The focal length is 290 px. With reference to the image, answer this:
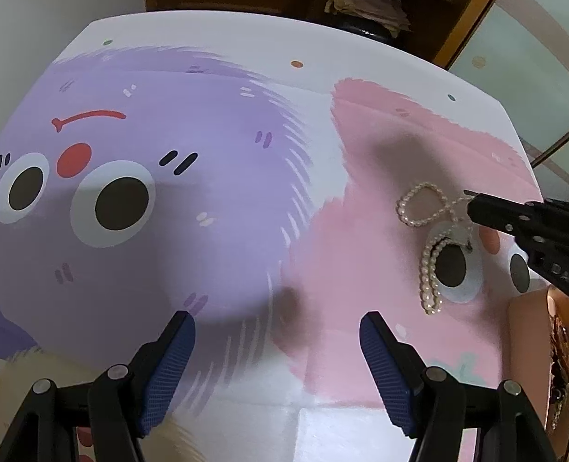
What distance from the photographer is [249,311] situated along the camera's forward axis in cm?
15.9

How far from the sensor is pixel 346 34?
30.6 cm

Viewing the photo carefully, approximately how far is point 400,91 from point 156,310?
31.4 cm

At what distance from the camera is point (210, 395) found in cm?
13.7

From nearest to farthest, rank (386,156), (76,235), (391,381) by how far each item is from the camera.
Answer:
(391,381)
(76,235)
(386,156)

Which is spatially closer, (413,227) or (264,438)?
(264,438)

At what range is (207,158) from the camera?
7.60 inches

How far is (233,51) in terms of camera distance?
0.249m

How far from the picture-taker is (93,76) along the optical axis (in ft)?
0.693

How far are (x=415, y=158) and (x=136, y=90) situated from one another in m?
0.261

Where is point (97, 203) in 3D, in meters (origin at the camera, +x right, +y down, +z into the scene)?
(-0.129, -0.021, 0.166)

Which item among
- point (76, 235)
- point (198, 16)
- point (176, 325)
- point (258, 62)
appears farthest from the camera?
point (198, 16)

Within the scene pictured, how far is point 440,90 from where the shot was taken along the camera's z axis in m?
0.301

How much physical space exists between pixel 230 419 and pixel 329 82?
0.951 feet

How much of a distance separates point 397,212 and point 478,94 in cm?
32.9

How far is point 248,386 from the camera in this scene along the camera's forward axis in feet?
0.468

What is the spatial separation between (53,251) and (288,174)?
176mm

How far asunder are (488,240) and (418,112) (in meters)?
0.151

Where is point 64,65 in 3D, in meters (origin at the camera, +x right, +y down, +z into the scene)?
(-0.253, -0.198, 0.214)

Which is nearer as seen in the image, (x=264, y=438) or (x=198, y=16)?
(x=264, y=438)

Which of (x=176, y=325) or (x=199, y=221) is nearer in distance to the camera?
(x=176, y=325)

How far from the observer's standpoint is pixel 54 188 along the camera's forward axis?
16.3 cm

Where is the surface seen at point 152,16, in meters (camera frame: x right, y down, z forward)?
(-0.169, -0.288, 0.266)
